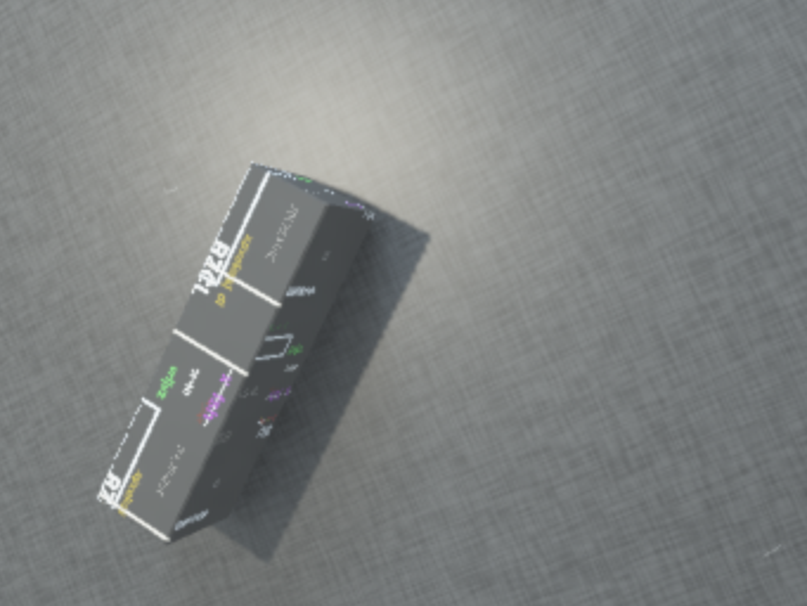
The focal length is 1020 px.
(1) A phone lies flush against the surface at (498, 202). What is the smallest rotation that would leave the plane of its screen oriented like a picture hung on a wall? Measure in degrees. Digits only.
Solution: 90
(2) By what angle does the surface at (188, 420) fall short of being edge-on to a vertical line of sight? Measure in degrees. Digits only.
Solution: 90
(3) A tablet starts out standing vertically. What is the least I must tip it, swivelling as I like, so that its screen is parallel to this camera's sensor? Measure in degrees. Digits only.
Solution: 72
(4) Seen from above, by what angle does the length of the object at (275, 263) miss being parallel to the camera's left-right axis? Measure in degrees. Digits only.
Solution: 62
